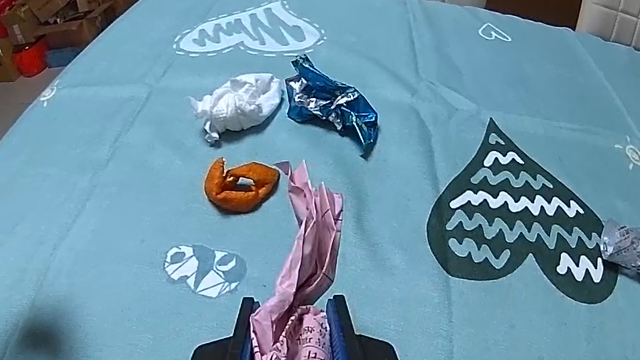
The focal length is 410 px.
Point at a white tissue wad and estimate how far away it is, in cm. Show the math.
Pixel: (241, 102)
Edges: (230, 78), (251, 128)
Apparent span = sqrt((251 - 230)^2 + (128 - 78)^2) = 54 px
True span: about 4.2 cm
Distance = focal length * true span / apparent span = 410 * 4.2 / 54 = 31.9 cm
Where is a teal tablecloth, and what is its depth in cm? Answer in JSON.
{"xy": [427, 352], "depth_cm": 19.7}
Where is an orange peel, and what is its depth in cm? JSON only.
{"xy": [241, 185], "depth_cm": 26.7}
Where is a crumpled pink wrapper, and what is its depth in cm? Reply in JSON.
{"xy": [306, 279], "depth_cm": 11.3}
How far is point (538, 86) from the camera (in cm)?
35.5
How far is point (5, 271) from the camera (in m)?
0.24
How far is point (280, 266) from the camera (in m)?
0.24
